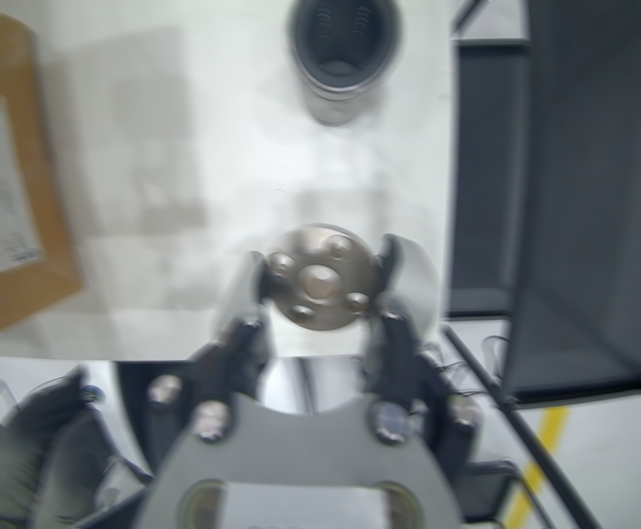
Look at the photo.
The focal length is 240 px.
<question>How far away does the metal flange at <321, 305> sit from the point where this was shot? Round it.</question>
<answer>12 centimetres</answer>
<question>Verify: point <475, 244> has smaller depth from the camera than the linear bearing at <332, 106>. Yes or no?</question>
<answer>no</answer>
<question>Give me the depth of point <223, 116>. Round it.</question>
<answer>18 centimetres</answer>
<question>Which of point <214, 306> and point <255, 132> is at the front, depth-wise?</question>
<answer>point <255, 132></answer>
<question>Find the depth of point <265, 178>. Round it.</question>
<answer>19 centimetres</answer>
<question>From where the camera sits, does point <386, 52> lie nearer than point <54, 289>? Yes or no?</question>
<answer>yes</answer>
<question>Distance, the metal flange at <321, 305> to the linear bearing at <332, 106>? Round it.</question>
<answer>11 centimetres</answer>
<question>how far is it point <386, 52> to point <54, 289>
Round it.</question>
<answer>31 centimetres</answer>
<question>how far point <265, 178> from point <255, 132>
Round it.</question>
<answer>3 centimetres</answer>
